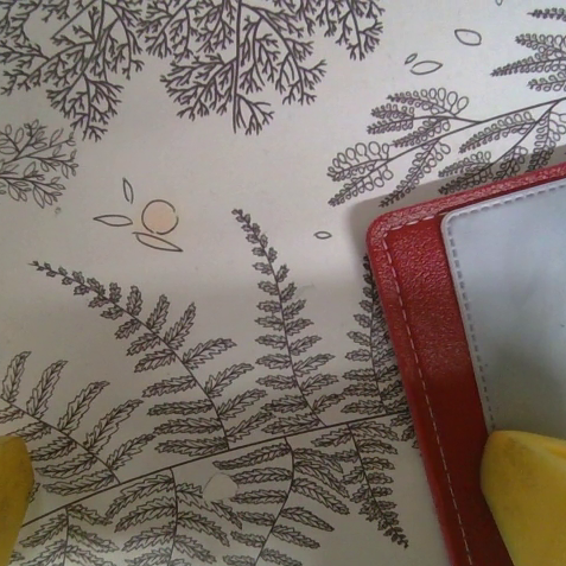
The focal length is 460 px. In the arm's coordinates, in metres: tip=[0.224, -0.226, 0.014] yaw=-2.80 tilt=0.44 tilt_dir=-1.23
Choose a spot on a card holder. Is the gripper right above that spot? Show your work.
Card holder: at (417, 356)
Spot straight below the gripper: (258, 448)
Error right in the picture ~ 0.033 m
Error up in the picture ~ 0.020 m
Picture right, in the arm's axes = (cos(yaw), sin(yaw)) = (cos(-2.80), sin(-2.80)) = (-0.942, -0.335)
Picture up, in the arm's axes = (-sin(yaw), cos(yaw)) = (0.335, -0.942)
Move = error right * picture right + error up * picture up = 0.033 * (-0.942, -0.335) + 0.020 * (0.335, -0.942) = (-0.024, -0.030) m
New position = tip + move = (0.224, -0.226) + (-0.024, -0.030) = (0.200, -0.256) m
Distance to move = sqrt((-0.024)**2 + (-0.030)**2) = 0.038 m
Lined up (within 0.02 m)? 0.038 >= 0.02, so no
